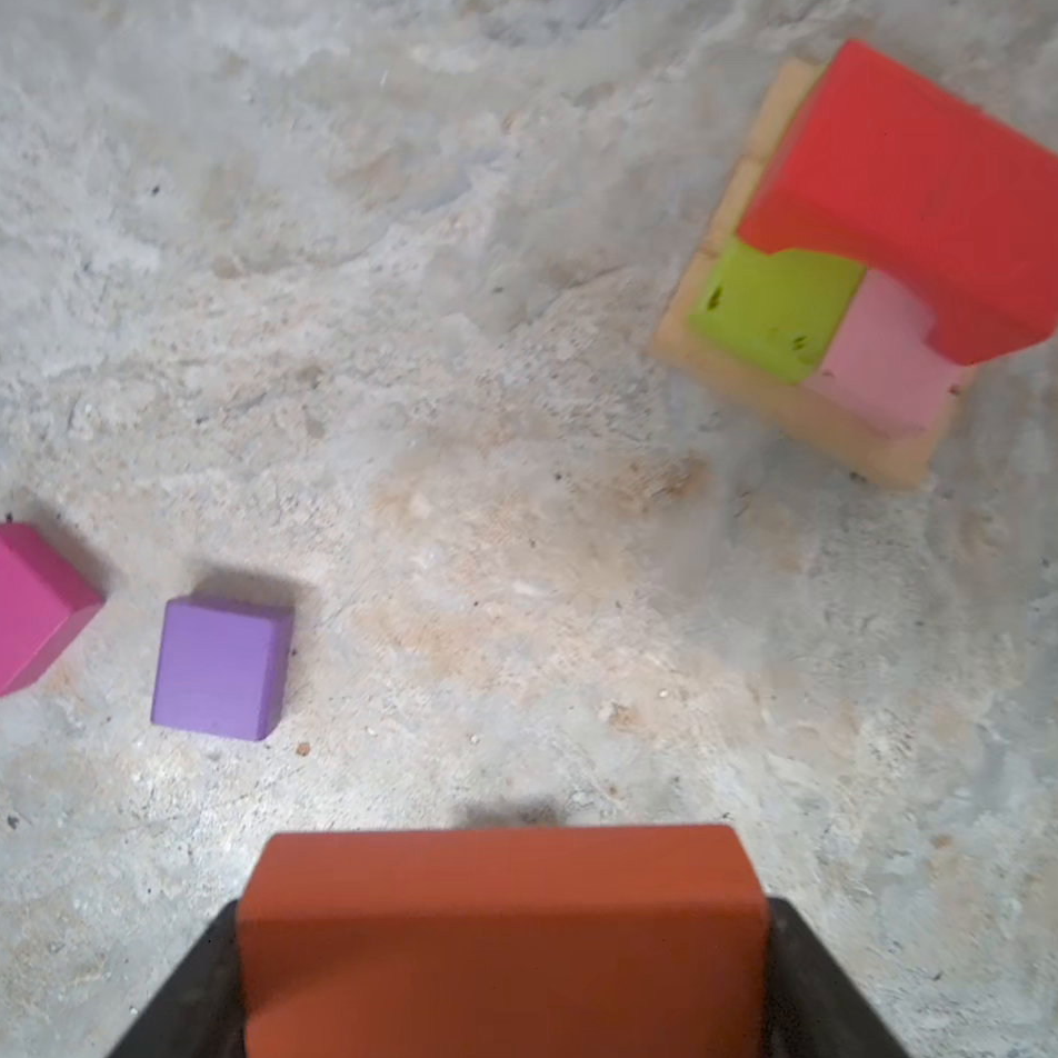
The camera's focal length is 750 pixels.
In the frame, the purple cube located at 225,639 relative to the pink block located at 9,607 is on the right.
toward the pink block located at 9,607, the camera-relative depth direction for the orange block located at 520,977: farther
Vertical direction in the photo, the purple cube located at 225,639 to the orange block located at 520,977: down.
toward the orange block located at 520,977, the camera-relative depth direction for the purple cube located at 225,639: closer
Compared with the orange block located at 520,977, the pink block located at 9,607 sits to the left in the photo.
